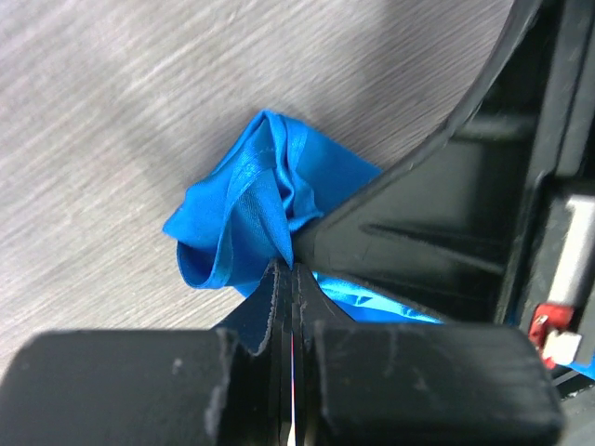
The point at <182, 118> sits 16cm from the camera.
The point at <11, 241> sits 17cm from the camera.
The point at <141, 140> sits 16cm from the camera.
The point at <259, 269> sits 16cm from the camera.
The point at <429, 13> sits 16cm from the camera.
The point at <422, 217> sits 12cm from the camera.
